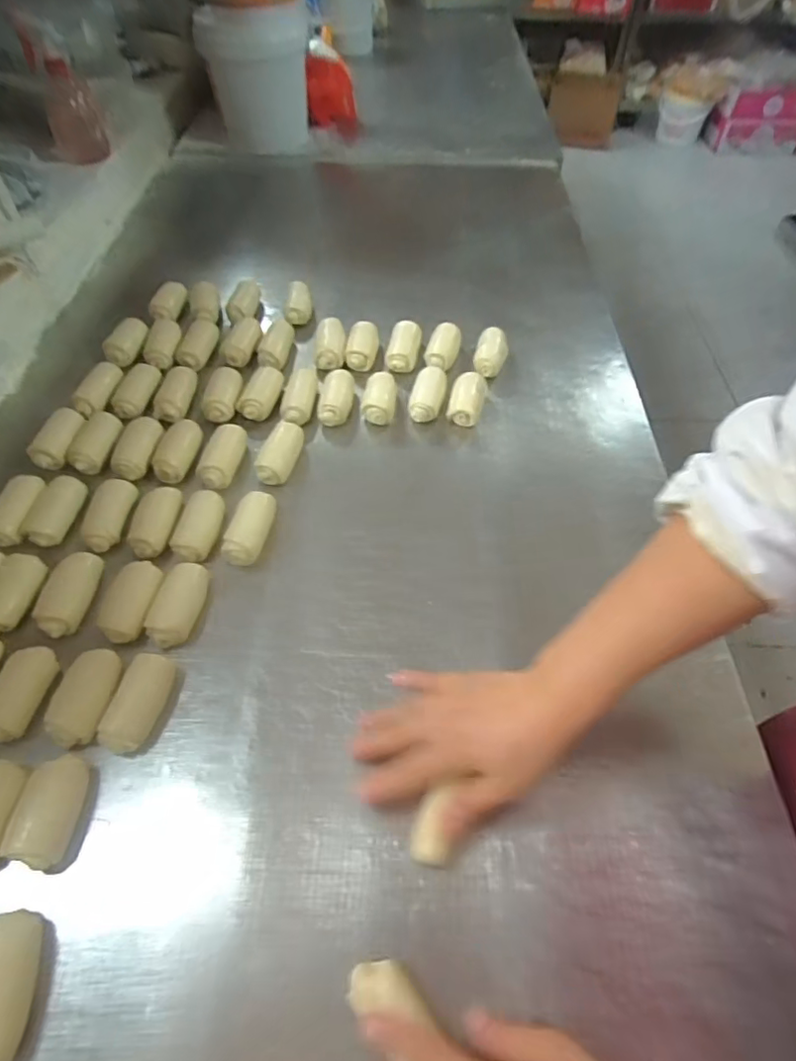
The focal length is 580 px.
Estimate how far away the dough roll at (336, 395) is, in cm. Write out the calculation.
Endpoints: (341, 369), (331, 428)
Real span ≈ 7.0 cm
Span in pixels = √((341 - 331)² + (428 - 369)²) = 60 px
Depth = focal length × real span / span in pixels = 580 × 7.0 / 60 = 67.7 cm
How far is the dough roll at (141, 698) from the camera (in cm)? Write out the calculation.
Endpoints: (162, 655), (114, 754)
Real span ≈ 8.5 cm
Span in pixels = √((162 - 114)² + (754 - 655)²) = 110 px
Depth = focal length × real span / span in pixels = 580 × 8.5 / 110 = 44.8 cm
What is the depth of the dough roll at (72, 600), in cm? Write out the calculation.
Endpoints: (88, 552), (47, 635)
Real span ≈ 8.0 cm
Span in pixels = √((88 - 47)² + (635 - 552)²) = 93 px
Depth = focal length × real span / span in pixels = 580 × 8.0 / 93 = 49.9 cm
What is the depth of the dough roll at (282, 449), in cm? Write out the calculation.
Endpoints: (295, 423), (264, 485)
Real span ≈ 7.2 cm
Span in pixels = √((295 - 264)² + (485 - 423)²) = 69 px
Depth = focal length × real span / span in pixels = 580 × 7.2 / 69 = 60.5 cm
